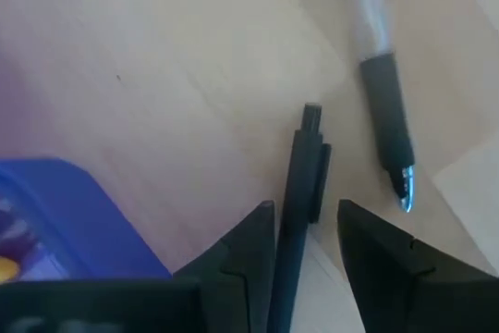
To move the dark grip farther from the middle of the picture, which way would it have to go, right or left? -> right
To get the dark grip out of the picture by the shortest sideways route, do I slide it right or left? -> right
